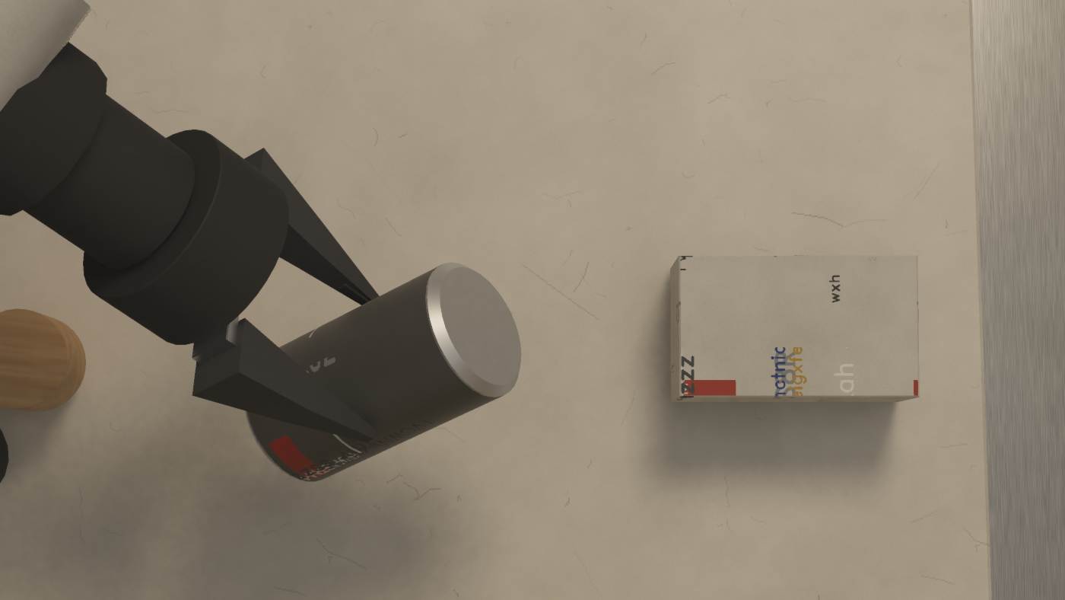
Query: Report the depth value at the can @ 399,368.
Result: It's about 40.9 inches away.
Query: What is the distance between the can @ 399,368 and the spot at 820,99, measured point to point?
Result: Roughly 12.7 inches.
Query: How much distance separates the camera from the spot at 11,387?
Result: Around 46.3 inches.
Query: Along the viewing direction, how far away is the spot at 285,448?
Result: The depth is 42.5 inches.
